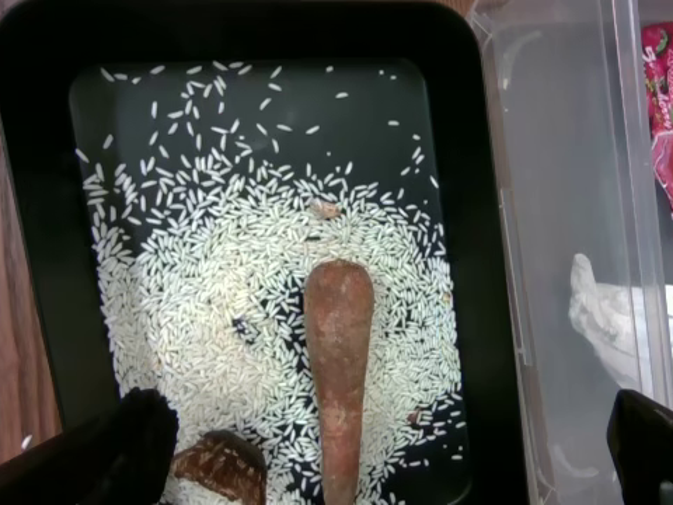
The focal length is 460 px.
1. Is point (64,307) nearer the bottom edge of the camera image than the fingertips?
No.
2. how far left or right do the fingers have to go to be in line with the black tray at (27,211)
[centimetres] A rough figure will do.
Should be 14 cm to the left.
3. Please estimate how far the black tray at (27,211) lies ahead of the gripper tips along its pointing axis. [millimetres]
89 mm from the fingertips.
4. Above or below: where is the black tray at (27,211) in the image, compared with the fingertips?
In the image, the black tray at (27,211) is above the fingertips.
